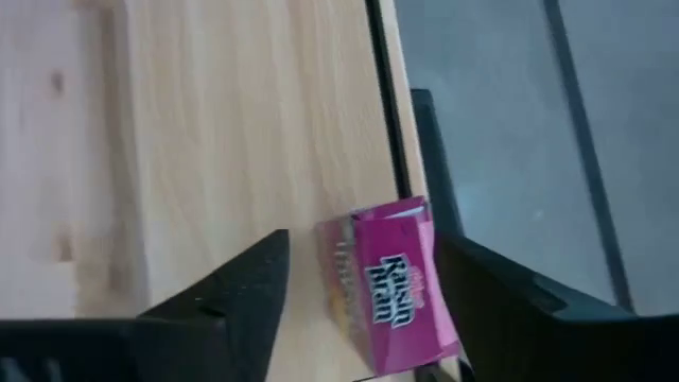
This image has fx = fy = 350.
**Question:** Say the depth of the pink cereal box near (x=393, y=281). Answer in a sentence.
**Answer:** Seen from the camera, the pink cereal box near (x=393, y=281) lies at a depth of 149mm.

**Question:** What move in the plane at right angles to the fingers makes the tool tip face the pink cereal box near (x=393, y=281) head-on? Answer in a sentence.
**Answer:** Centering the claw on the pink cereal box near (x=393, y=281) means moving it 14mm right and 34mm down.

